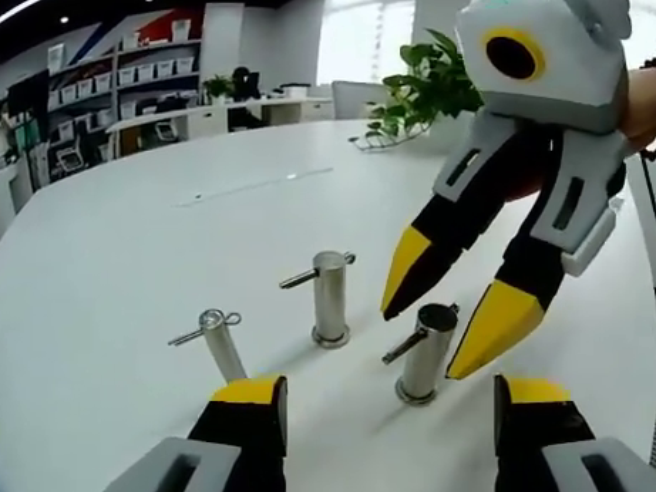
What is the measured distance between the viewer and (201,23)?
379.3 centimetres

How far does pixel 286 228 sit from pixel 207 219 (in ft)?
0.38

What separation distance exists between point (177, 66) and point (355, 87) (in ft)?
13.43

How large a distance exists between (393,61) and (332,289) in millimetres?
3516

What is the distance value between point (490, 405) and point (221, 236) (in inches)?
12.07

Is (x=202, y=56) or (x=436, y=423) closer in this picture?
(x=436, y=423)

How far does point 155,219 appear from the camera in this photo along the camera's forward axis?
0.38 meters

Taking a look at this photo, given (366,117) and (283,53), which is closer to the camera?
(366,117)

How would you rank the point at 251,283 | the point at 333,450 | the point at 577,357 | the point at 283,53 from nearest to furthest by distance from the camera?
1. the point at 333,450
2. the point at 577,357
3. the point at 251,283
4. the point at 283,53

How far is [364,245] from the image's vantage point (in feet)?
1.04

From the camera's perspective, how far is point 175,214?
1.283 feet

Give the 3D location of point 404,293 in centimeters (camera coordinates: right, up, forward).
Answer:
(3.8, -2.4, 14.5)

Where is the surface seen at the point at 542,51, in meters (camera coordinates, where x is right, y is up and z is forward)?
(0.074, 0.073, 0.071)

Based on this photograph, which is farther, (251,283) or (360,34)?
(360,34)

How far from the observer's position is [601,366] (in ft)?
0.49

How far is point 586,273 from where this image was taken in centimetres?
25.6

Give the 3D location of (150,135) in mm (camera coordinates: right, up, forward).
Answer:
(-2686, 1565, 3658)

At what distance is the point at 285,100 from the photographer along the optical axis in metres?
3.18

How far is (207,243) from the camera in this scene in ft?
1.04

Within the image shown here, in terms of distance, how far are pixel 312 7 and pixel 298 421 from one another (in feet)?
17.68

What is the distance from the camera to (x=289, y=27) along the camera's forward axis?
14.273ft

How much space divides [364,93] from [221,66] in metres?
4.12

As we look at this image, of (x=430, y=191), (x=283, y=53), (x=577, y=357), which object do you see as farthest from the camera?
(x=283, y=53)
